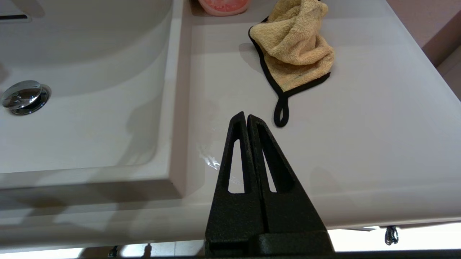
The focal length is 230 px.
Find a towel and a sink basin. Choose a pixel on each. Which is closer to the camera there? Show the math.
Towel: at (295, 51), depth ~ 30.3 cm
Sink basin: at (95, 48), depth ~ 41.5 cm
Depths: 30.3 < 41.5
Answer: towel
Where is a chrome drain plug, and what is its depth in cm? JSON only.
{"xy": [24, 97], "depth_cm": 38.7}
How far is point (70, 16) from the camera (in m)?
0.392
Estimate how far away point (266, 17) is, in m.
0.414
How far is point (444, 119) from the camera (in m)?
0.296
